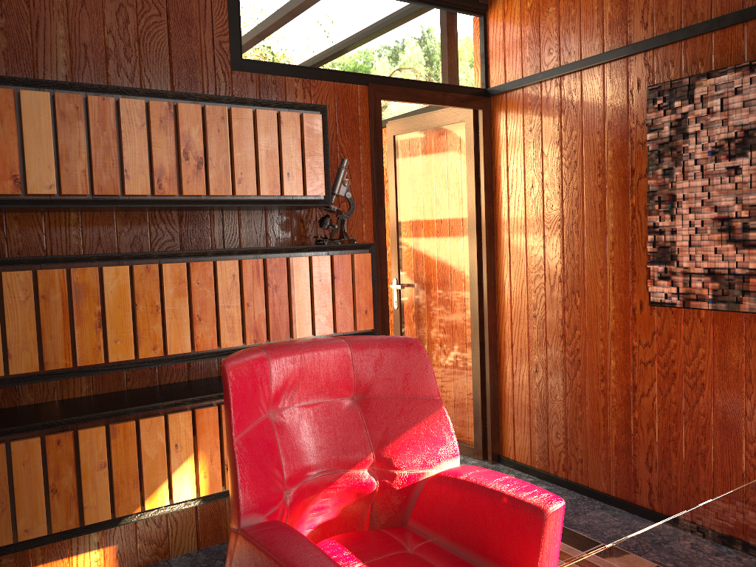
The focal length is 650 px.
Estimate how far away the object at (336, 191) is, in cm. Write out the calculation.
Opposite edges: (342, 158), (346, 243)
Actual size ≈ 35.1 cm
Size in pixels = sqrt((346 - 342)^2 + (243 - 158)^2) = 85 px
Distance from the camera = focal length * actual size / size in pixels = 650 * 35.1 / 85 = 268.4 cm
